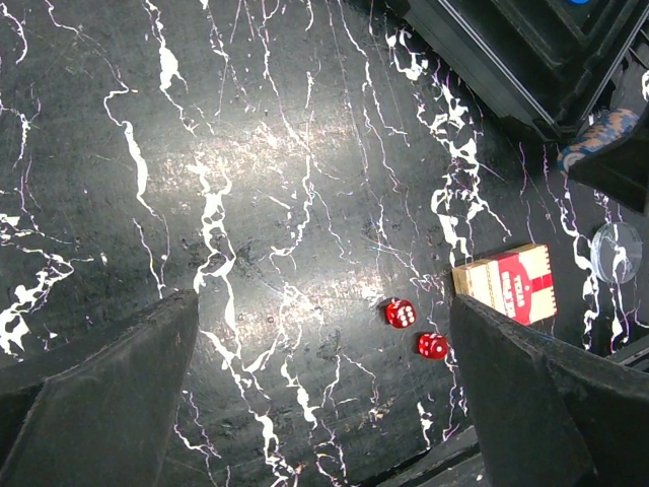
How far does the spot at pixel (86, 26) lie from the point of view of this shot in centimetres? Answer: Approximately 27.8 cm.
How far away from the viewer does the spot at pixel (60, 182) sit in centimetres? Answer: Approximately 27.6 cm.
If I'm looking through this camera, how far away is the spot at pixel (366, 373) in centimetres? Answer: Approximately 35.4 cm.
